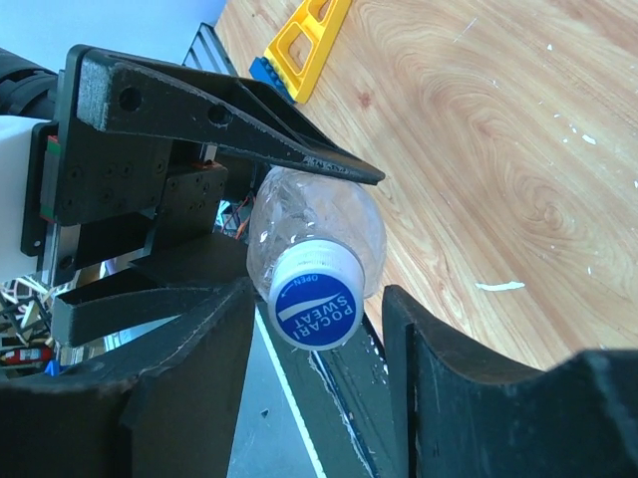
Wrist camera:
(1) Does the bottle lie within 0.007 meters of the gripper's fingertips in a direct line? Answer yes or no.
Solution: no
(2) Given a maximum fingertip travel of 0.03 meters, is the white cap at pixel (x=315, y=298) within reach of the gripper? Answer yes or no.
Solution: yes
